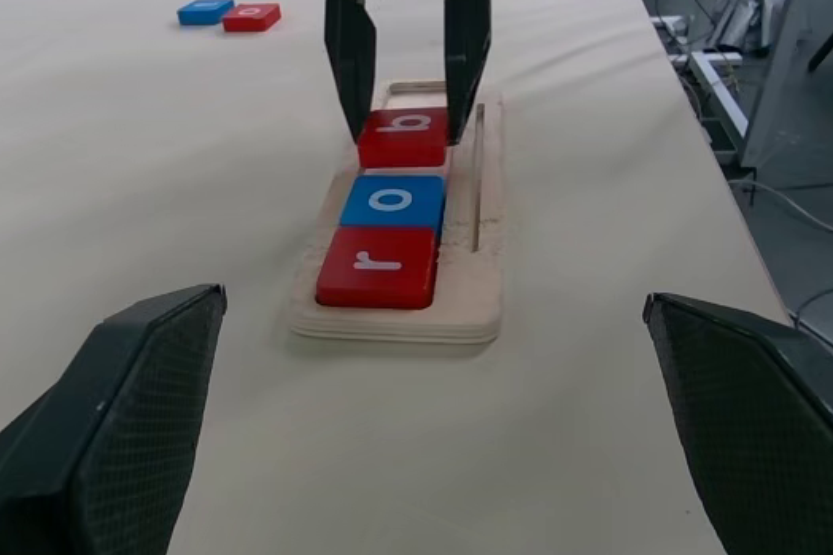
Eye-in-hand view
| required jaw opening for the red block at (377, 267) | 3.3 cm |
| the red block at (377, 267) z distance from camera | 18.3 cm |
